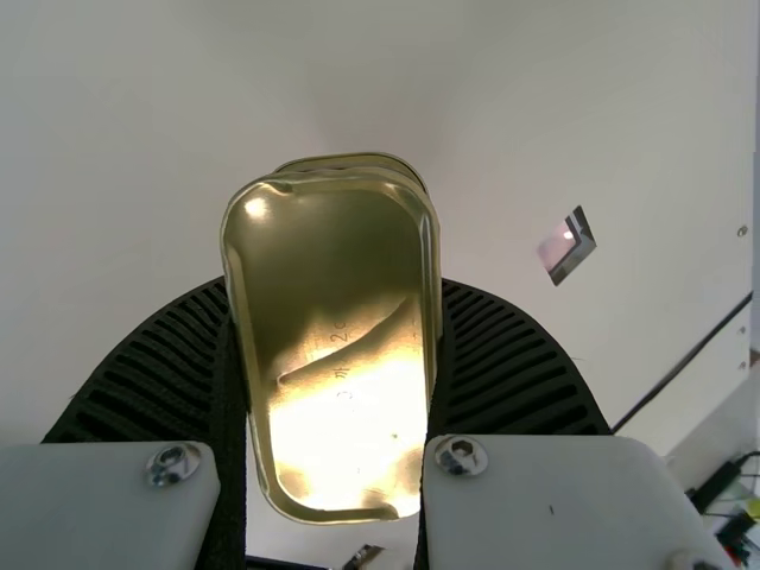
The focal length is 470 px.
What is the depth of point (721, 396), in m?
0.83
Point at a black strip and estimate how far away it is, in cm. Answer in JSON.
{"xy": [695, 350], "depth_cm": 65.9}
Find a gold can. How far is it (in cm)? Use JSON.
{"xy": [330, 236], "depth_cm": 10.0}
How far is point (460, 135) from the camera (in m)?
0.28
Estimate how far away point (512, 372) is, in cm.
9.3
